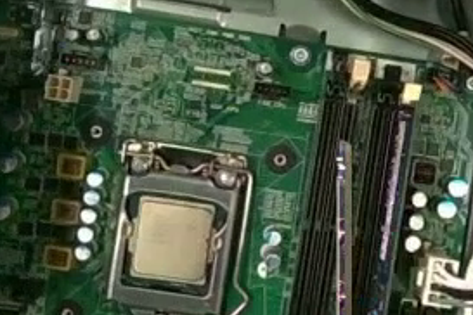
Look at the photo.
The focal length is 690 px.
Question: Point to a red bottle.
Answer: Red bottle not found

